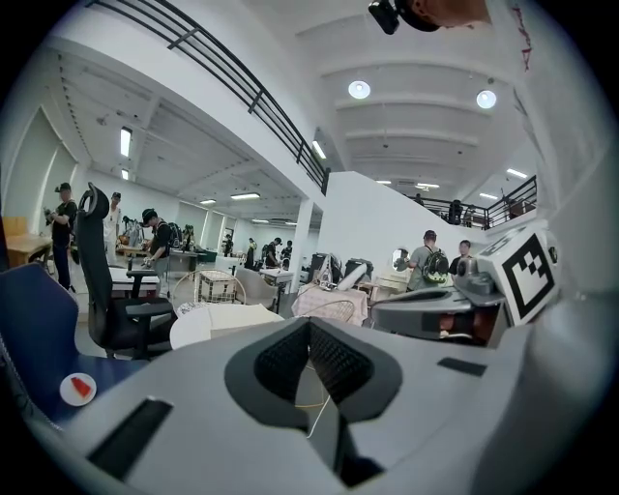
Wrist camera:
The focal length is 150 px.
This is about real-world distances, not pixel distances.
Point (267, 274) and point (254, 320) sit about 2.56 m from each other.
Relative to the camera, point (183, 269) sits at a depth of 3.17 m.
Point (374, 230) sits 3.73 m from the camera.
Given point (259, 282) and point (239, 228), the farther one from the lens is point (239, 228).
Along the camera's viewing axis, point (254, 320) is 0.50 m out.
Out of point (267, 274) and point (416, 144), the one further from the camera is point (416, 144).
